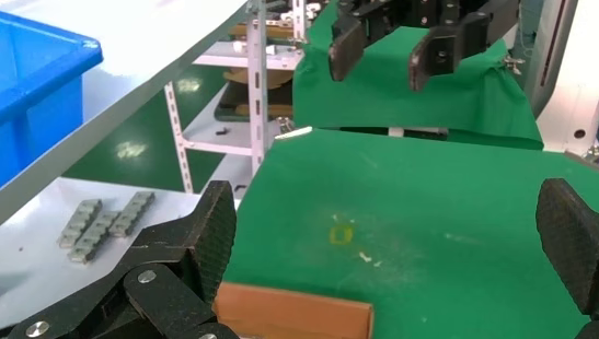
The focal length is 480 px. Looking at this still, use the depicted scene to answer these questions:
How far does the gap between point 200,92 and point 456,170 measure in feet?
7.338

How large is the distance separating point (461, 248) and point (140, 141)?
2.071 metres

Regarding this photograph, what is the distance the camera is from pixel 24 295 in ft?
2.495

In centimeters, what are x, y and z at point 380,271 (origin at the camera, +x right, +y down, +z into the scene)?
(10.8, 13.5, 62.3)

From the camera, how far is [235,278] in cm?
62.3

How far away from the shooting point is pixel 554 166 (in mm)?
807

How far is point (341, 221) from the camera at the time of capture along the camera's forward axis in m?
0.706

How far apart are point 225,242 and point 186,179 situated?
1779 millimetres

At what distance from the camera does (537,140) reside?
123.5 cm

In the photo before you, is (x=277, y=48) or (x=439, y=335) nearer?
(x=439, y=335)

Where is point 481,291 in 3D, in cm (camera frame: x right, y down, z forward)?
(23.2, 15.6, 58.9)

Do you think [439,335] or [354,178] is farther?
[354,178]

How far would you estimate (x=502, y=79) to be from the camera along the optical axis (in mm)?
1281

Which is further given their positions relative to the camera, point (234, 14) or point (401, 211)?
point (401, 211)

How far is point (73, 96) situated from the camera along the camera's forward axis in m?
0.362

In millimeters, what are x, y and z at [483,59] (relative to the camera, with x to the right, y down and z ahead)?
(517, -310, 1287)

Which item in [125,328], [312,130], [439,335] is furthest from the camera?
[312,130]

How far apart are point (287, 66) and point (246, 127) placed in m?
0.398

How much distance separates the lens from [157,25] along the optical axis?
1.834 ft

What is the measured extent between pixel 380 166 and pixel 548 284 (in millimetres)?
330

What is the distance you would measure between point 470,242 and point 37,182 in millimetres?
536

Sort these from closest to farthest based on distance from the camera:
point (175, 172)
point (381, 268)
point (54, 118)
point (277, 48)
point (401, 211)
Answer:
point (54, 118) < point (381, 268) < point (401, 211) < point (277, 48) < point (175, 172)

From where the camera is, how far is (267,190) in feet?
2.530
